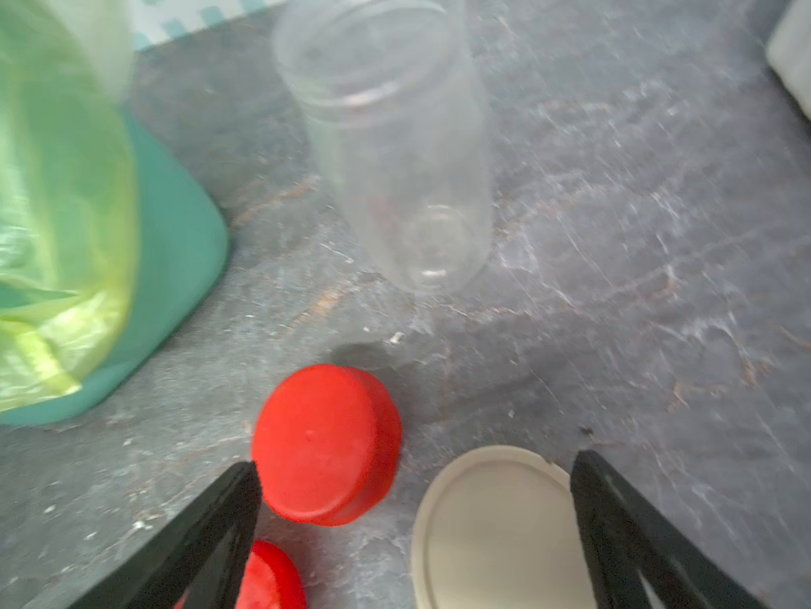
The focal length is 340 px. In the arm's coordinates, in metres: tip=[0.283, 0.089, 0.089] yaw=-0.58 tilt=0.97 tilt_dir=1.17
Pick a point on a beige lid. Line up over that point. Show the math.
Beige lid: pixel (498, 527)
Going straight down, the gripper lands at: (448, 489)
Offset right in the image ≈ 0.021 m
Offset up in the image ≈ -0.014 m
Image right, in the arm's axes = (cos(yaw), sin(yaw)) = (cos(-0.58), sin(-0.58)) = (0.836, -0.548)
Image up, in the arm's axes = (-sin(yaw), cos(yaw)) = (0.548, 0.836)
Move = offset right × image right + offset up × image up = 0.021 × (0.836, -0.548) + (-0.014) × (0.548, 0.836) = (0.010, -0.023) m
New position = tip + move = (0.283, 0.089) + (0.010, -0.023) = (0.293, 0.066) m
Distance to move = √(0.010² + (-0.023)²) = 0.025 m
Lined up already (within 0.02 m)? 0.025 ≥ 0.02, so no
